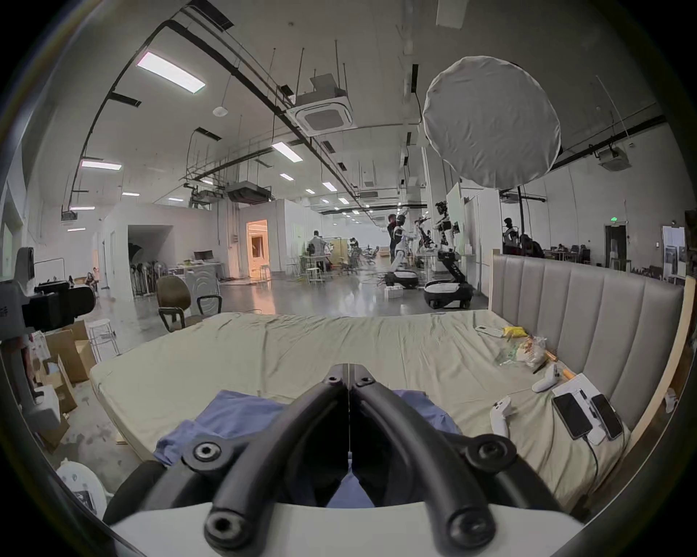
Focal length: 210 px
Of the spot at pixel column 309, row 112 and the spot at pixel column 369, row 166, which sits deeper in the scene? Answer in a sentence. Of the spot at pixel column 309, row 112 and the spot at pixel column 369, row 166, the more remote from the camera is the spot at pixel column 369, row 166.
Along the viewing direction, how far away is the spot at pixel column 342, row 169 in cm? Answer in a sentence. The z-distance from the camera to the spot at pixel column 342, row 169 is 817cm.
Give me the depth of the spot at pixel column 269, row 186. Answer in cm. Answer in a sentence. The camera depth at the spot at pixel column 269, row 186 is 756cm.
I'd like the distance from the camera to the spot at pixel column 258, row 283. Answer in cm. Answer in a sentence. The camera depth at the spot at pixel column 258, row 283 is 640cm.
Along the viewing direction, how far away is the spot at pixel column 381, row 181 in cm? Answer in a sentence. Looking through the camera, the spot at pixel column 381, row 181 is about 789cm away.
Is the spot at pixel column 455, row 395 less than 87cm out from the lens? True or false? true
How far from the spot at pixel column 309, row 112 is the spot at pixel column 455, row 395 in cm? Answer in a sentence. The distance of the spot at pixel column 455, row 395 from the spot at pixel column 309, row 112 is about 395cm.
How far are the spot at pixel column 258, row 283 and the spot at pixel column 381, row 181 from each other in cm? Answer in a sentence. Measured point to point, the spot at pixel column 258, row 283 and the spot at pixel column 381, row 181 are 623cm apart.
